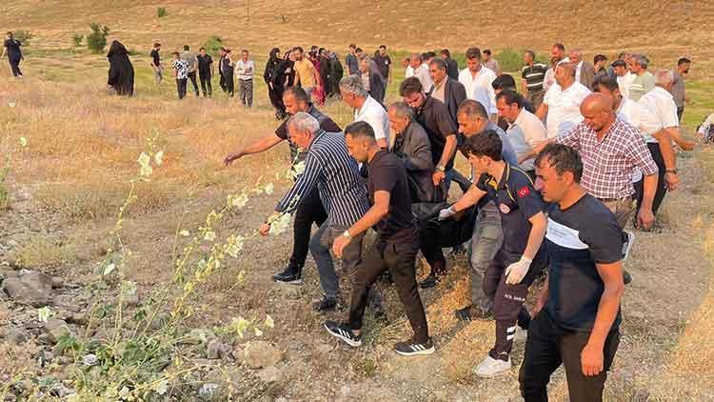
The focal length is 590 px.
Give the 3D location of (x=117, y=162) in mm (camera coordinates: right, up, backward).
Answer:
(-3694, 595, -9172)

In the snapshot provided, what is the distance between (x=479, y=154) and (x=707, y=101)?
18.8 metres

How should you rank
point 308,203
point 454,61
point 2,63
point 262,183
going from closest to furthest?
point 308,203
point 262,183
point 454,61
point 2,63

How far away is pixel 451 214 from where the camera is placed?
4754mm

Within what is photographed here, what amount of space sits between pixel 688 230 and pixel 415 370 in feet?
14.9

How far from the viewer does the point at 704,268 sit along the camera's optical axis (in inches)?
232

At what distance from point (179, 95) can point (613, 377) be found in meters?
14.6

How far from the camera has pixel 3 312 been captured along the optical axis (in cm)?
439

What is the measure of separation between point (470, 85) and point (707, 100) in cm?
1507

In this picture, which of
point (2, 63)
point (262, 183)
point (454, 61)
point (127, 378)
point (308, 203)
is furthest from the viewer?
point (2, 63)

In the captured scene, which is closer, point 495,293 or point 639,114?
point 495,293

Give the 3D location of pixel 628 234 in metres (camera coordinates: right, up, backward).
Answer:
(1.46, -0.18, -3.19)

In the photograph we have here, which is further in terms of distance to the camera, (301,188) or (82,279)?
(82,279)

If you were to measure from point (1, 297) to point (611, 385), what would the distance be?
458 cm

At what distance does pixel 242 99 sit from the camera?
607 inches

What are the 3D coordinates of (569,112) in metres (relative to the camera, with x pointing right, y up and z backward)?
(2.06, 0.85, -5.76)

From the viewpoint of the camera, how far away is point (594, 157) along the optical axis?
4.58 metres

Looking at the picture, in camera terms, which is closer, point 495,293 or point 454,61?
point 495,293

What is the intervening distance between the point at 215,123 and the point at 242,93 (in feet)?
11.0

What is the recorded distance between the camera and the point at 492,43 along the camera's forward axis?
4491cm

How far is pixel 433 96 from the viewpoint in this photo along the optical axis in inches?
243

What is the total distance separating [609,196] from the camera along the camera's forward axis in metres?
4.57

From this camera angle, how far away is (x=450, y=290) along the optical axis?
5246 millimetres
